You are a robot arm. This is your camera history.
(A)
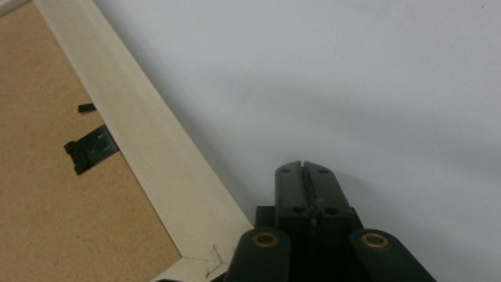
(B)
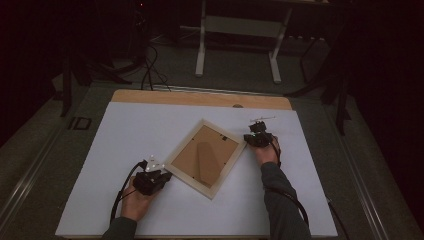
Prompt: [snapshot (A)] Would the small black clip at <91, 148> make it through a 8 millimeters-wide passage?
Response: No

